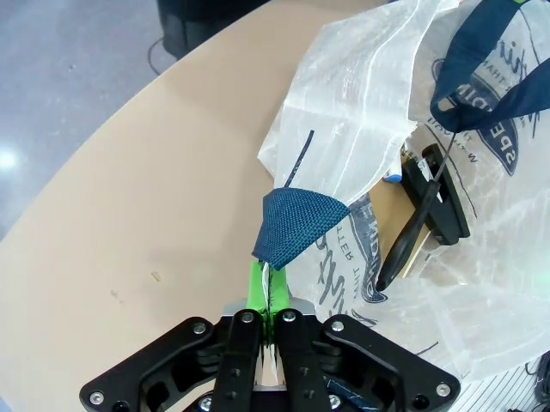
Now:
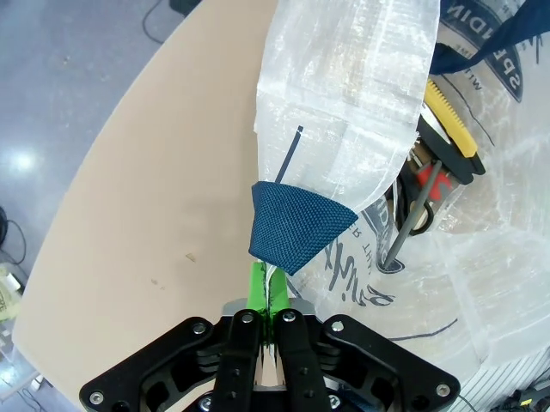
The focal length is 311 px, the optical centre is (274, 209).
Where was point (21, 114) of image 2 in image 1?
[15, 110]
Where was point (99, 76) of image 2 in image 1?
[98, 93]
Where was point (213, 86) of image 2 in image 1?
[213, 112]
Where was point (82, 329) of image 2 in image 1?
[32, 329]
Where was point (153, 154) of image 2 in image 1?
[141, 166]
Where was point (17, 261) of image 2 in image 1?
out of view
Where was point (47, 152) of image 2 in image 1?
[32, 155]
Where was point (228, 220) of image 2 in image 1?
[202, 245]
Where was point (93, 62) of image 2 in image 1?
[95, 77]
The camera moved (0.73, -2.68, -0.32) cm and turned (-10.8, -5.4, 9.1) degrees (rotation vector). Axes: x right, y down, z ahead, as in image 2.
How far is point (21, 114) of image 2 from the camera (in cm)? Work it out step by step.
Same point in image 1: (15, 110)
Lens distortion: too large to triangulate
Depth by eye ≈ 124.6 cm
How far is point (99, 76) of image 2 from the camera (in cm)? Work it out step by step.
Same point in image 1: (98, 93)
Lens distortion: too large to triangulate
Depth by eye ≈ 123.1 cm
